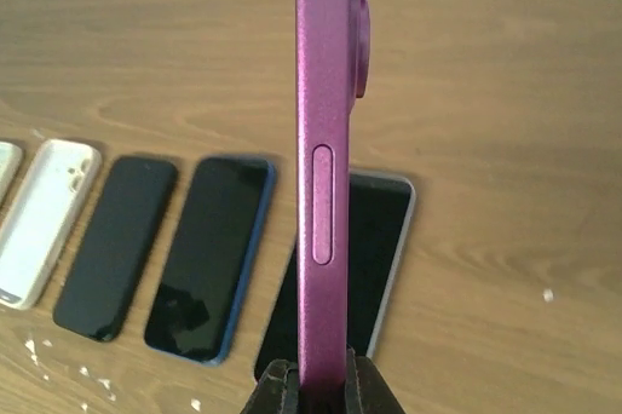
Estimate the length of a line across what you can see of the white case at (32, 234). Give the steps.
Real size ≈ 15.3 cm
Edge pixels: (1, 301), (76, 143)
Apparent size = sqrt((76 - 1)^2 + (301 - 143)^2) = 175 px
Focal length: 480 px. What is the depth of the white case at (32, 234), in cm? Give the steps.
Distance = focal length * real size / apparent size = 480 * 15.3 / 175 = 42.0 cm
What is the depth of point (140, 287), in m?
0.354
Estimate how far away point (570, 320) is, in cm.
24.2
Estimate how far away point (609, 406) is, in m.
0.223
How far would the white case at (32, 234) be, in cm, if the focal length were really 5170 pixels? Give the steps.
Distance = focal length * real size / apparent size = 5170 * 15.3 / 175 = 452.0 cm
